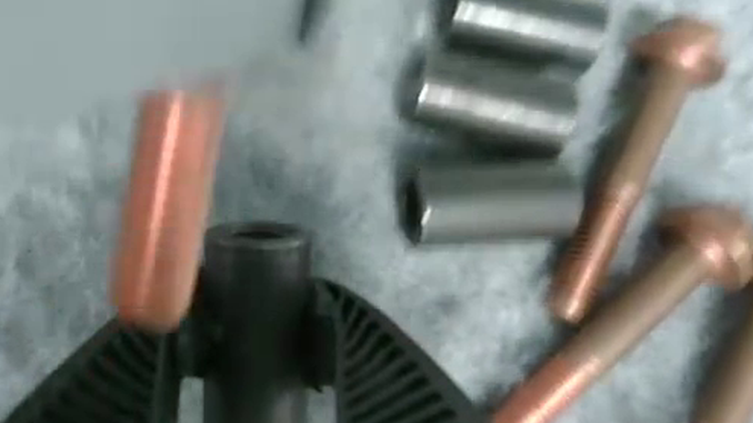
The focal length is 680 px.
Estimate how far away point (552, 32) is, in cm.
14.9
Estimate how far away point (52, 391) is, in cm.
8.9
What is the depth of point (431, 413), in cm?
9.0
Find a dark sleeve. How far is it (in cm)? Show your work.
Position in the image: (251, 368)
Opposite edges: (189, 336), (332, 336)
Size in pixels = 332 − 189 = 143 px
Physical size ≈ 2.3 cm
Depth = focal length × physical size ÷ size in pixels = 680 × 2.3 ÷ 143 = 10.9 cm
